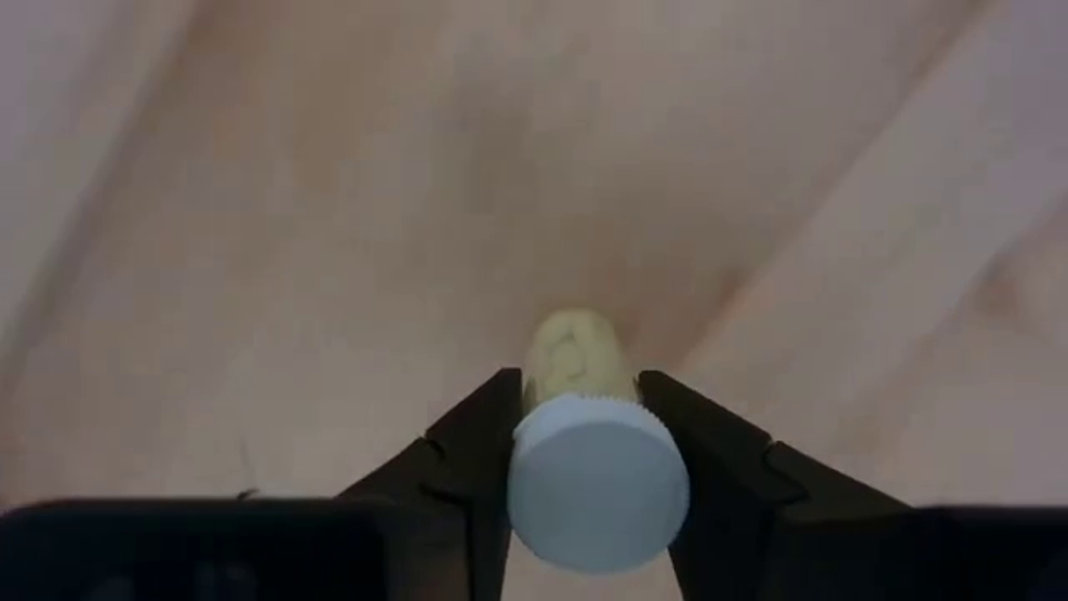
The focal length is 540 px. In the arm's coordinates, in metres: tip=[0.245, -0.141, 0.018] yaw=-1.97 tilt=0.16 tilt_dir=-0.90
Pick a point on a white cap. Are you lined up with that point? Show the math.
White cap: pixel (598, 481)
Going straight down, the gripper lands at: (588, 399)
Gap right in the image ≈ -0.003 m
Gap up in the image ≈ -0.001 m
Image right, in the arm's axes = (cos(yaw), sin(yaw)) = (cos(-1.97), sin(-1.97)) = (-0.389, -0.921)
Image up, in the arm's axes = (-sin(yaw), cos(yaw)) = (0.921, -0.389)
Move = gap right × image right + gap up × image up = -0.003 × (-0.389, -0.921) + (-0.001) × (0.921, -0.389) = (0.000, 0.003) m
Target = tip + move = (0.245, -0.141) + (0.000, 0.003) = (0.245, -0.138) m
Length of the move = √(0.000² + 0.003²) = 0.003 m
Lined up (within 0.02 m)? 0.003 < 0.02, so yes
